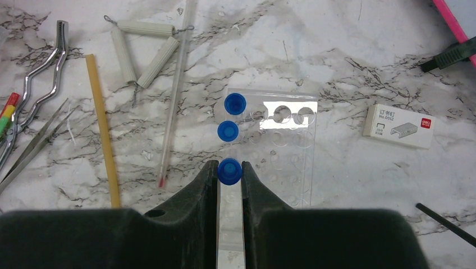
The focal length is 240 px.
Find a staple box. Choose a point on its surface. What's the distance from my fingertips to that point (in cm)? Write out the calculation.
Where the fingertips would meet: at (230, 167), depth ≈ 14.9 cm
Staple box: at (396, 125), depth ≈ 21.6 cm
Forward = object depth − fingertip depth = 21.6 − 14.9 = 6.7 cm
Right of the fingertips ≈ 14.5 cm
Down from the fingertips ≈ -2.8 cm
Straight-line distance = √(forward² + right² + down²) = √(6.7² + 14.5² + (-2.8)²) = 16.2 cm
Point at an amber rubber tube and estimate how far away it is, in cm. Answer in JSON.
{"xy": [111, 171], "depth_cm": 23.0}
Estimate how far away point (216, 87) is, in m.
0.24
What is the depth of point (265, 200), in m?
0.09
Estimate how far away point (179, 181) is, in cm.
23.4
